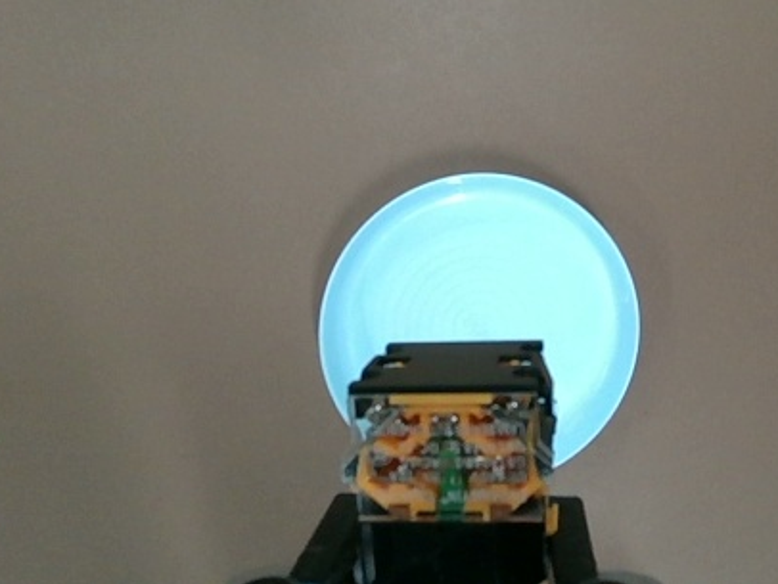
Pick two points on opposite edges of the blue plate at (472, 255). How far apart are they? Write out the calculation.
Physical span ≈ 18.2 cm
Opposite edges: (332, 275), (637, 342)
Span in the image = sqrt((637 - 332)^2 + (342 - 275)^2) = 312 px
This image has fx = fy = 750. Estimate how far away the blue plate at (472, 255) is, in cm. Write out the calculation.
Depth = focal length * physical span / span in the image = 750 * 18.2 / 312 = 43.8 cm
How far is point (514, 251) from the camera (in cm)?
43.7
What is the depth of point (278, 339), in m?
0.431
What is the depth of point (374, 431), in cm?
13.3
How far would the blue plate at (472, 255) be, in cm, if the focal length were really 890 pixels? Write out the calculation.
Depth = focal length * physical span / span in the image = 890 * 18.2 / 312 = 51.9 cm
